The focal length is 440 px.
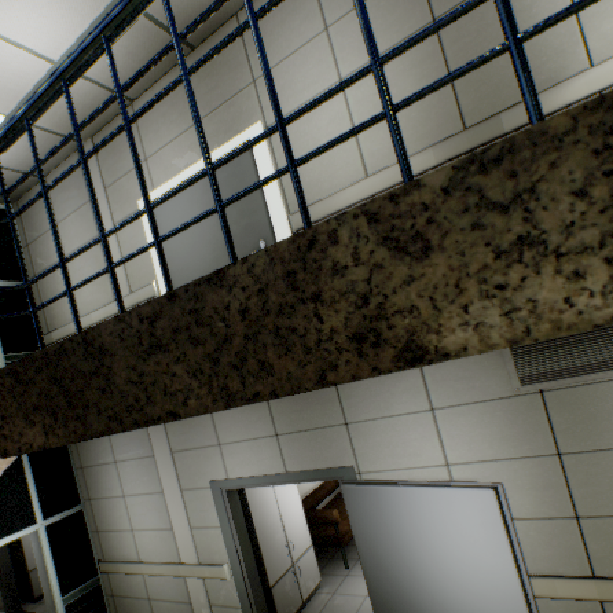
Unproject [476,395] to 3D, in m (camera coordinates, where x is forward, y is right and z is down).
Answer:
(3.70, 1.37, 0.74)

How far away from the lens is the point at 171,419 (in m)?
1.02

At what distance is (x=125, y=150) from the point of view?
549cm

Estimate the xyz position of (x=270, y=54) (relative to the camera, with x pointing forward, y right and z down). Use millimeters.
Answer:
(4557, -383, -2405)

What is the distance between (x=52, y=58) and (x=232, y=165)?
2.01 m

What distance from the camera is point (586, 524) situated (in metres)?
3.36

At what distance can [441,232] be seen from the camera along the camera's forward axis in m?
0.75

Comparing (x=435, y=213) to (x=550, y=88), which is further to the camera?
(x=550, y=88)

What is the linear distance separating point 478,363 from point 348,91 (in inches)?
103

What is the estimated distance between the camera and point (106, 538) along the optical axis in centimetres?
584

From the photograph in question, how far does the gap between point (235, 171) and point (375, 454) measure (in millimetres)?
3179

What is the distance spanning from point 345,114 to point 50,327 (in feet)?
16.8

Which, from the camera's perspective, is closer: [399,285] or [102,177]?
[399,285]

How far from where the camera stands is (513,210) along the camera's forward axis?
0.71 metres

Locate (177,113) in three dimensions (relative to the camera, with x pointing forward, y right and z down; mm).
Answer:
(5094, -1466, -2137)

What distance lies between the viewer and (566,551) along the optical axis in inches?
134

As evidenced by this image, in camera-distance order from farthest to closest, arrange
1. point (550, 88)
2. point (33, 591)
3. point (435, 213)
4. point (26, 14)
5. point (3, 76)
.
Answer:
point (33, 591) → point (3, 76) → point (26, 14) → point (550, 88) → point (435, 213)

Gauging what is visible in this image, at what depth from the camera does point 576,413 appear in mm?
3403

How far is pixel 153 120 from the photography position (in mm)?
5267

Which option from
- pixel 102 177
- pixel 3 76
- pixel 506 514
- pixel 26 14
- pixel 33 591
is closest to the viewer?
pixel 506 514

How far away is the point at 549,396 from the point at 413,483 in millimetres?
1235

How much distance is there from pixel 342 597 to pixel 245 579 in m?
1.78

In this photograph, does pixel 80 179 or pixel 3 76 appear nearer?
pixel 3 76
